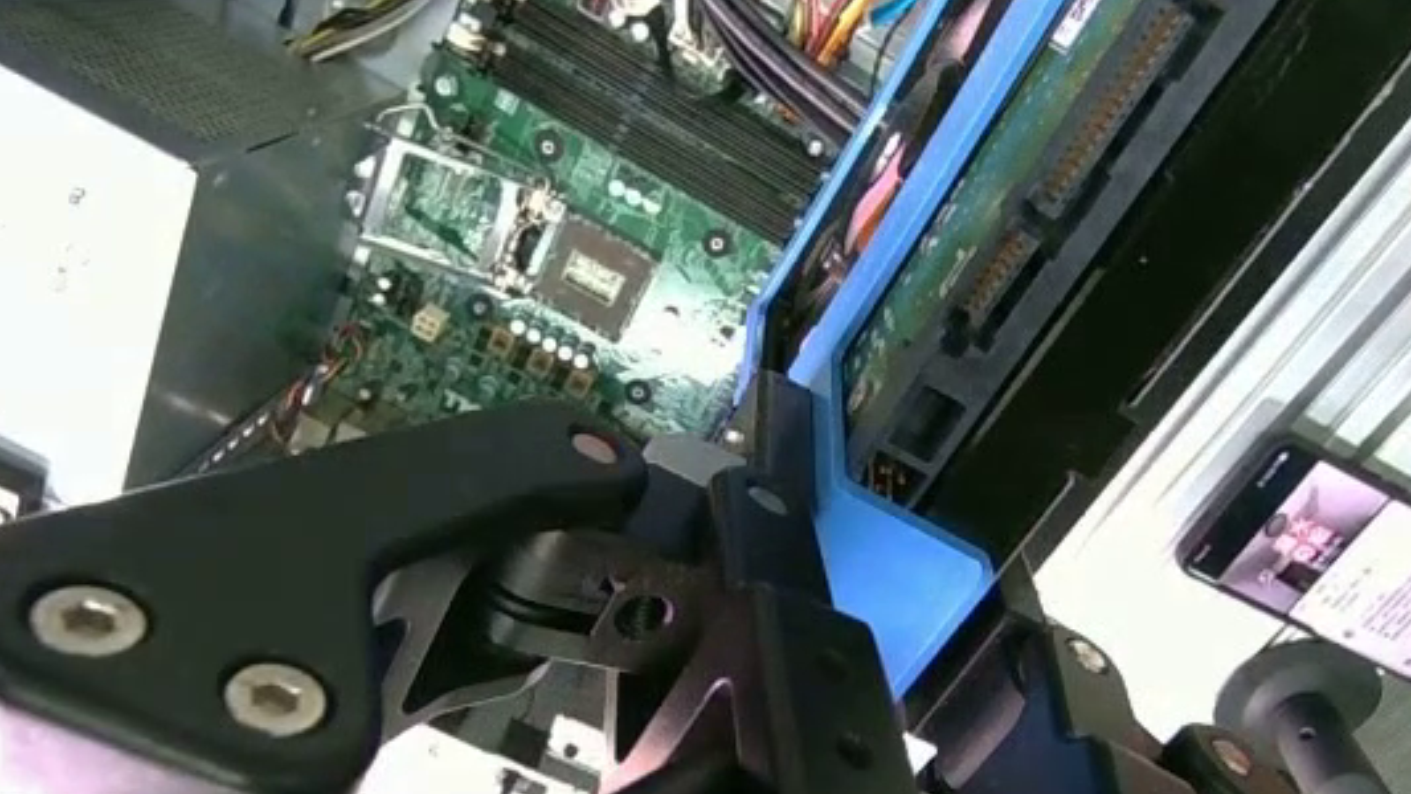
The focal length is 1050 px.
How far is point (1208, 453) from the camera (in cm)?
47.2
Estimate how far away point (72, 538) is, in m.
0.069
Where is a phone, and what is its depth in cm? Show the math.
Pixel: (1309, 538)
Opposite edges: (1331, 638), (1402, 496)
Apparent span = √((1402 − 1331)² + (638 − 496)²) = 159 px
Actual span ≈ 7.7 cm
Distance = focal length × actual span ÷ apparent span = 1050 × 7.7 ÷ 159 = 50.8 cm
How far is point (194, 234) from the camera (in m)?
0.296
